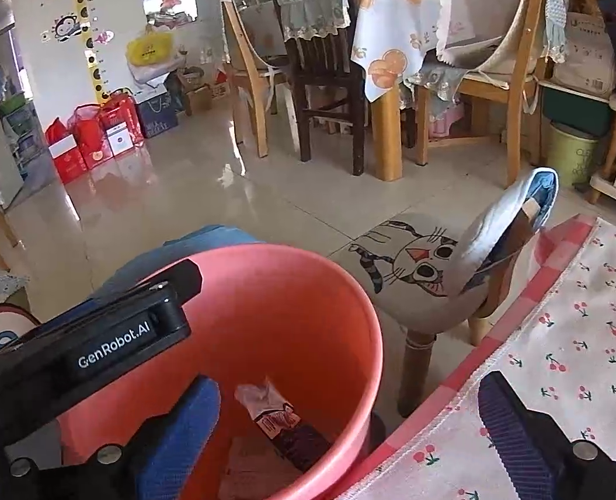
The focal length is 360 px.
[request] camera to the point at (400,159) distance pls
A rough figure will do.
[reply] 1.35 m.
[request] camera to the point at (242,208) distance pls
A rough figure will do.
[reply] 1.46 m.
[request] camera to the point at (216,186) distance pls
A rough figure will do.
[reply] 1.68 m.
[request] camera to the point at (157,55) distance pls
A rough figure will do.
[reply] 2.49 m.
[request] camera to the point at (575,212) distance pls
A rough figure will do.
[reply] 1.06 m.
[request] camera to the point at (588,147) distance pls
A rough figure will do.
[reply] 1.04 m.
